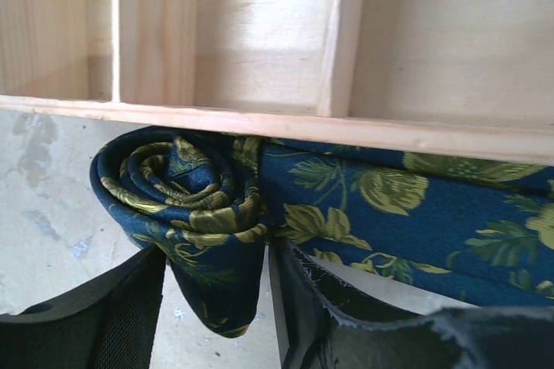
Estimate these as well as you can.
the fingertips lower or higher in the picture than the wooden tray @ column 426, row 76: lower
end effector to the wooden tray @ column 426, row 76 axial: 3.2cm
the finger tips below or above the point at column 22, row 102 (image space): below
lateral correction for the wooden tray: right
